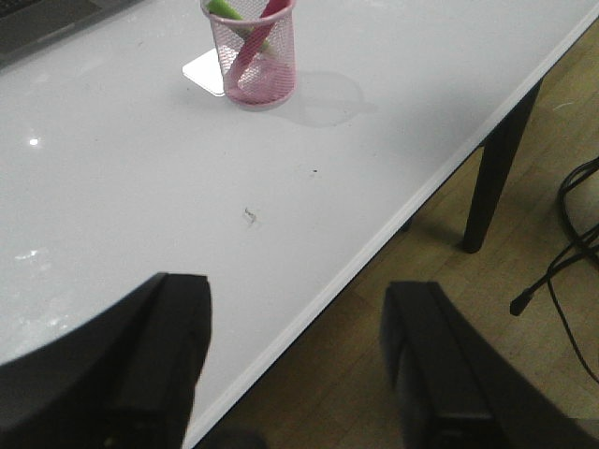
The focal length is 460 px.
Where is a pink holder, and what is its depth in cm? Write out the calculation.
Location: (255, 46)
Endpoints: (218, 53), (294, 52)
Size in the image = √((294 - 218)² + (53 - 52)²) = 76 px
True size ≈ 7.4 cm
Depth = focal length × true size / size in the image = 460 × 7.4 / 76 = 44.8 cm
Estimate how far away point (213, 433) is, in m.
0.30
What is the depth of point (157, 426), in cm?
7.6
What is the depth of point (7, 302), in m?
0.35
